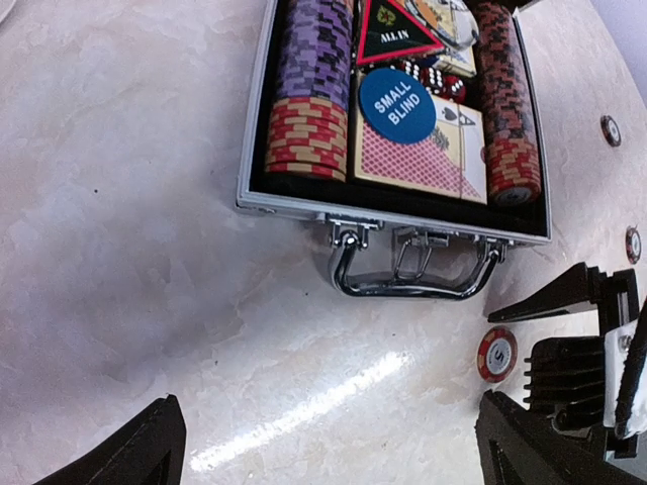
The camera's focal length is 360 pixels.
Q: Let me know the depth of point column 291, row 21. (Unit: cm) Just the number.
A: 16.5
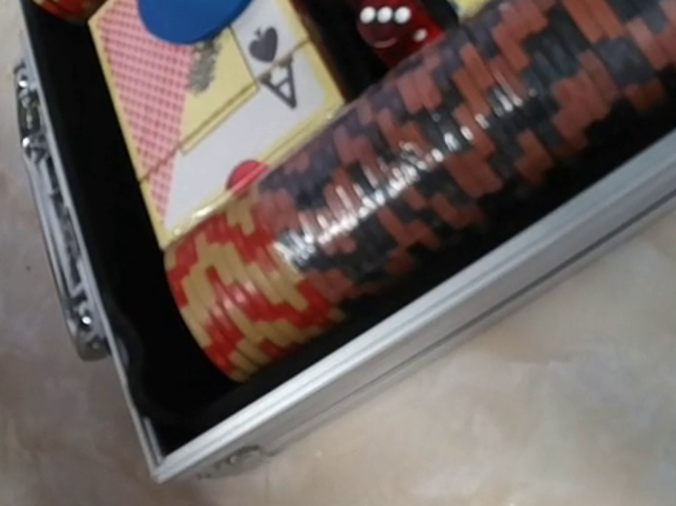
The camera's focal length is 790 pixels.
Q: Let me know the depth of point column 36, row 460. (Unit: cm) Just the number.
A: 25.8
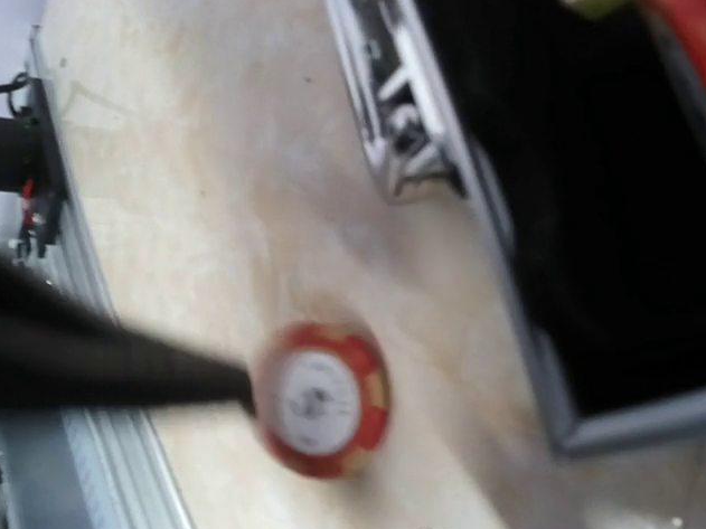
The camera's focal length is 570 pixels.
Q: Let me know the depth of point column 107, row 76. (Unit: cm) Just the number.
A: 31.6
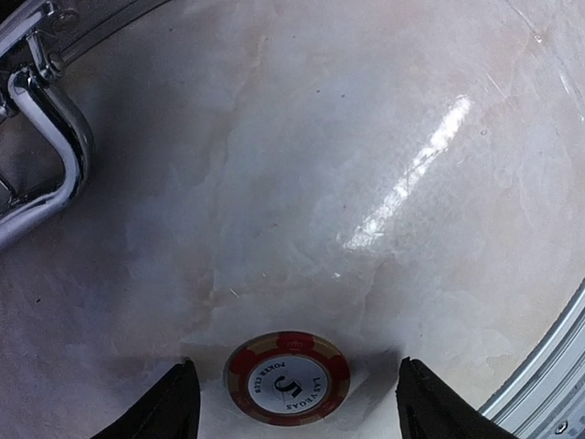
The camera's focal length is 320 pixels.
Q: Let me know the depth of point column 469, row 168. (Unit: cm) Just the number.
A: 8.7
